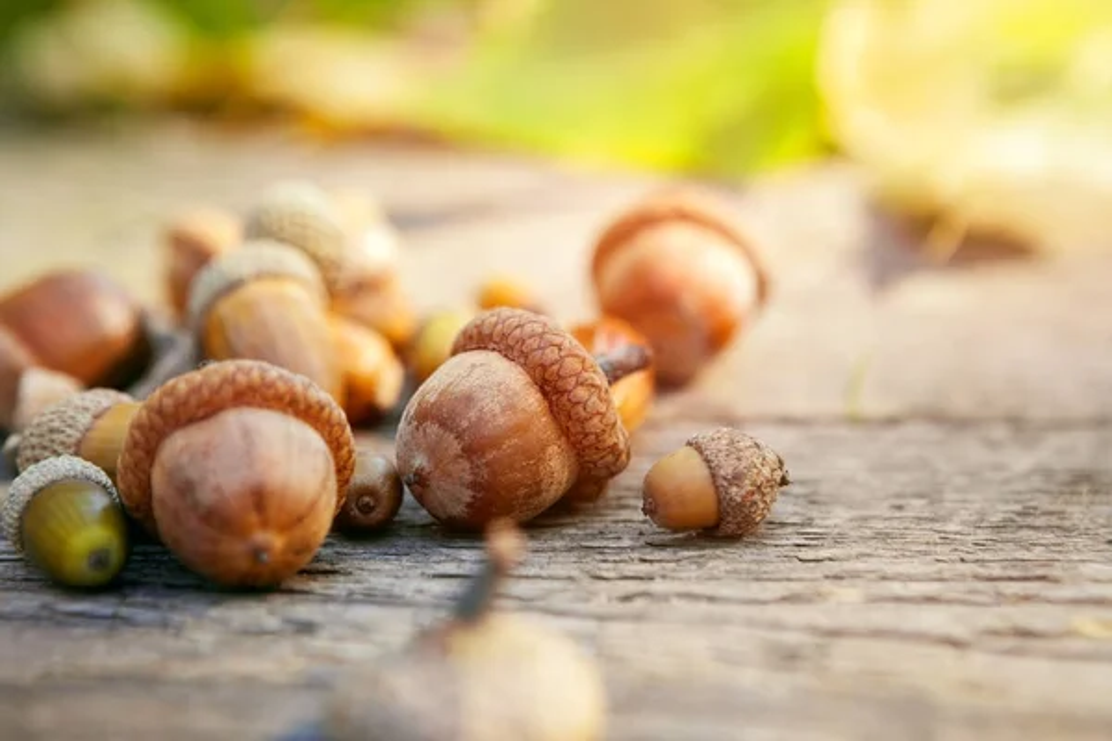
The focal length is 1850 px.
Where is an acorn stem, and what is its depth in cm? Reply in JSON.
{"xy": [492, 571], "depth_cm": 16.7}
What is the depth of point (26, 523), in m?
0.20
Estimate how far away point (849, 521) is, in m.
0.22
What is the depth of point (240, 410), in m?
0.20
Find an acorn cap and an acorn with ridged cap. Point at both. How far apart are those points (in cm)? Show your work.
Acorn cap: pixel (219, 399), depth ≈ 19.5 cm
Acorn with ridged cap: pixel (514, 423), depth ≈ 20.7 cm
Difference in the image plane ≈ 3.1 cm
Depth difference = 20.7 − 19.5 = 1.2 cm
Straight-line distance = √(difference in the image plane² + depth difference²) = √(3.1² + 1.2²) = 3.3 cm
